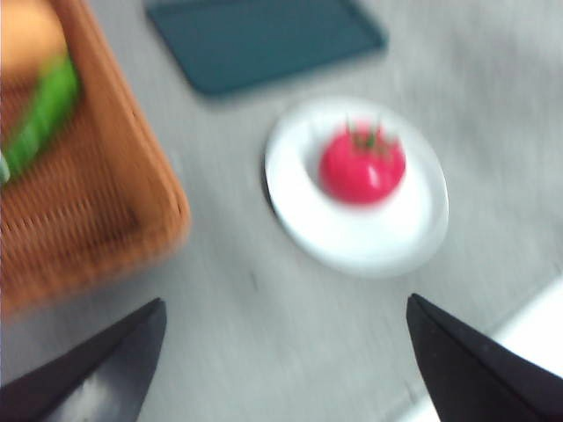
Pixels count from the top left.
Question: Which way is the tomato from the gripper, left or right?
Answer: Right

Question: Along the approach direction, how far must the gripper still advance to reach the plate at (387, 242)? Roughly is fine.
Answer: 24 cm

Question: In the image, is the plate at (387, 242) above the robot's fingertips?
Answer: Yes

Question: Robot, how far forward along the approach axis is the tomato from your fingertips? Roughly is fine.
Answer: 24 cm

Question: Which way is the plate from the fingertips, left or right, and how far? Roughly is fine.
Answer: Right 9 cm

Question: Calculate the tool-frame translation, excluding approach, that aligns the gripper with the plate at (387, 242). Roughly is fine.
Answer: Right 9 cm, down 9 cm

